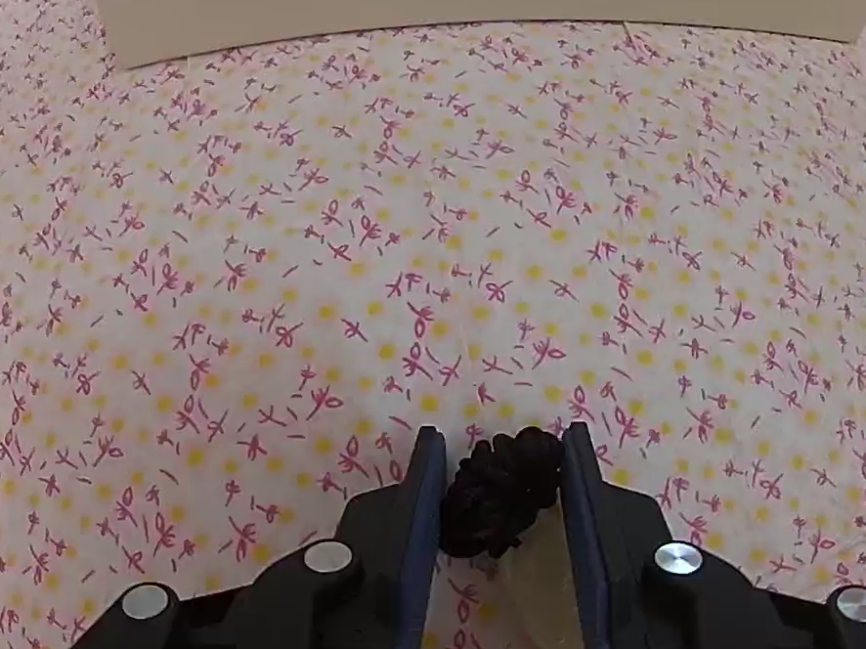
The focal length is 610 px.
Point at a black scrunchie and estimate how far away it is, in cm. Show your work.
Location: (508, 479)
Edge pixels: (456, 474), (538, 511)
Size in the image = √((538 - 456)² + (511 - 474)²) = 90 px
Actual size ≈ 1.8 cm
Distance = focal length × actual size / size in the image = 610 × 1.8 / 90 = 12.2 cm
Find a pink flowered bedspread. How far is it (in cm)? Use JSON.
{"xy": [63, 329], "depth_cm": 13.1}
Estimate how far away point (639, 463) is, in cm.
13.3
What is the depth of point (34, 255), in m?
0.14
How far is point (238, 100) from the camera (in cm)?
17.7
